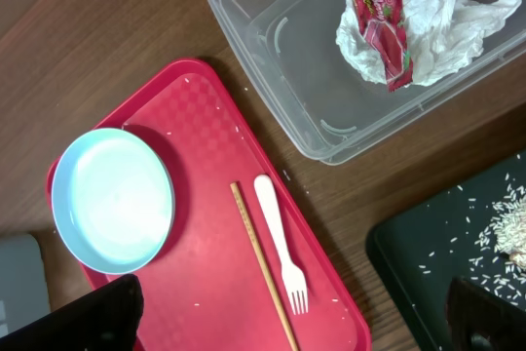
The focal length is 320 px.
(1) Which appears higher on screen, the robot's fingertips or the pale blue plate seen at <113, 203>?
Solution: The pale blue plate seen at <113, 203>.
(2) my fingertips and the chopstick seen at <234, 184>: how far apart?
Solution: 11.3 inches.
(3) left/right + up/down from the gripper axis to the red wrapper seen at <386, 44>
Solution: 3.3 inches right, then 2.3 inches up.
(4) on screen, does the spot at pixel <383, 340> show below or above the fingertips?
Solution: Below.
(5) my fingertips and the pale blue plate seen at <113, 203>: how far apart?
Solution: 15.7 inches.
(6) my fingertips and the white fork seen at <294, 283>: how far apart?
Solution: 10.9 inches.
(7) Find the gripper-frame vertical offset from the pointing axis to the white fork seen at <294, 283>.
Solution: 7.4 inches down.
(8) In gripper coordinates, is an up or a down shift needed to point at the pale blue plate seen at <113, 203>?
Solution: Down.
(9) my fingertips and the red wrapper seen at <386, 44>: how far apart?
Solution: 10.5 inches.
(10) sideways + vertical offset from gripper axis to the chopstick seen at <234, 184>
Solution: 2.8 inches left, then 3.7 inches down.
